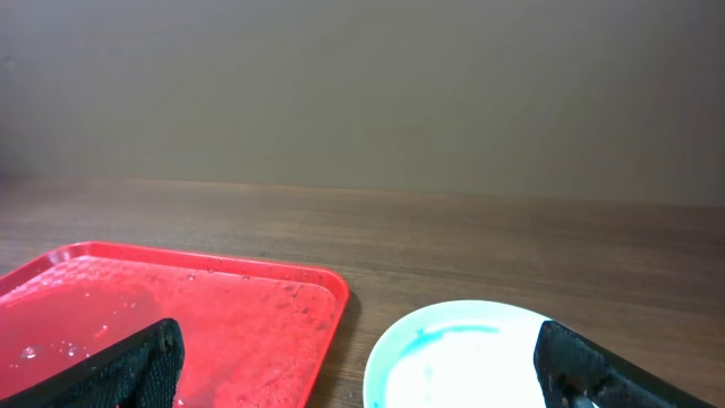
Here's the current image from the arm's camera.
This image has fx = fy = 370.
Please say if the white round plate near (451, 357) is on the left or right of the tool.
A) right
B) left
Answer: A
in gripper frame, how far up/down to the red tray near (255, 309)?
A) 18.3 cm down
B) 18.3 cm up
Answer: A
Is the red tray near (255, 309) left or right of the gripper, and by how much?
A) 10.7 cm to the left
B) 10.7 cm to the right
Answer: A
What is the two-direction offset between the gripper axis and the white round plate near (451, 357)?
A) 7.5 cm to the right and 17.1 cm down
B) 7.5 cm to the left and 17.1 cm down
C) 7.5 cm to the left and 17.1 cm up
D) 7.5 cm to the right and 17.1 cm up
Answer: A
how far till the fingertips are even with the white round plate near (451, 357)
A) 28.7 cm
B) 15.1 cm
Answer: B
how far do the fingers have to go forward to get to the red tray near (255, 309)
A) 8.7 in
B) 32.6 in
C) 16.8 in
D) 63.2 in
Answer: A
